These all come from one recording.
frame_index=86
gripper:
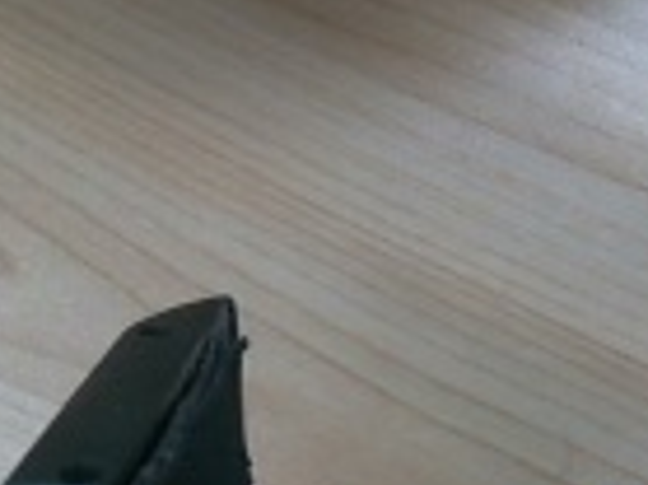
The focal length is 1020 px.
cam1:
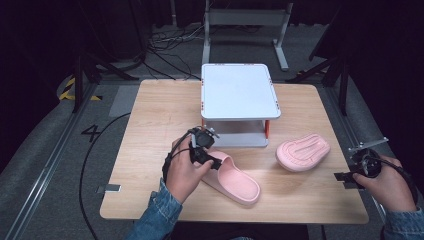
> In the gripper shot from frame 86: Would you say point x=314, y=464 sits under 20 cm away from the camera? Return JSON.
{"estimate": true}
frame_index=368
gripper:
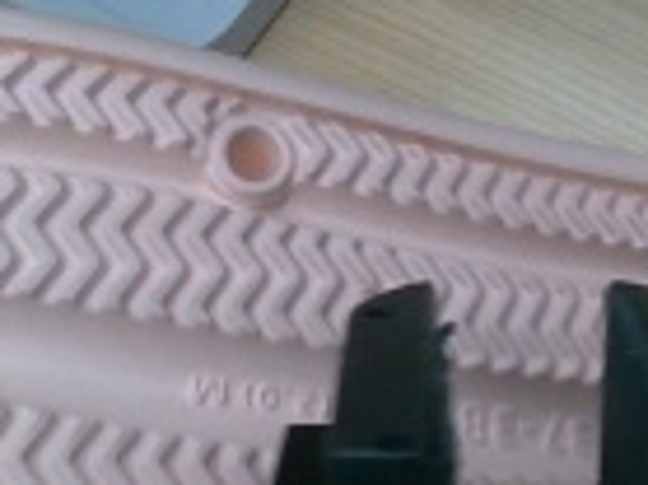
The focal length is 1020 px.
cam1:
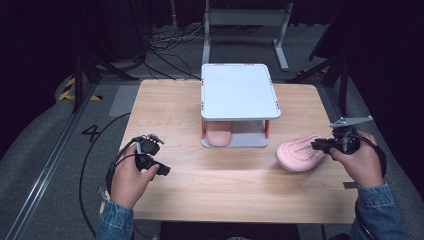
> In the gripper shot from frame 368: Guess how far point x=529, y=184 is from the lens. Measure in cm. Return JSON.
{"estimate_cm": 15.4}
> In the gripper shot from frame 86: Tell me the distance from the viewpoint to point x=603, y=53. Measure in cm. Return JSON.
{"estimate_cm": 16.1}
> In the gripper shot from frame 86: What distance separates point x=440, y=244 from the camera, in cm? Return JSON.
{"estimate_cm": 15.9}
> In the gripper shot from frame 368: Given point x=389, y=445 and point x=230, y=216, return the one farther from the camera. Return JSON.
{"estimate": "point x=230, y=216"}
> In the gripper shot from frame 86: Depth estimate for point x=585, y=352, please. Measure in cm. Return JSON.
{"estimate_cm": 15.5}
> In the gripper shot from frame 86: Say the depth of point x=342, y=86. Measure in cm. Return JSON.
{"estimate_cm": 16.4}
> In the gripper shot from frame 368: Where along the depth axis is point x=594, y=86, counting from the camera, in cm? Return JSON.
{"estimate_cm": 23.7}
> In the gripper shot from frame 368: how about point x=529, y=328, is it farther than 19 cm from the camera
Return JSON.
{"estimate": false}
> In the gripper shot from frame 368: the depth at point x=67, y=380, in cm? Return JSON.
{"estimate_cm": 11.6}
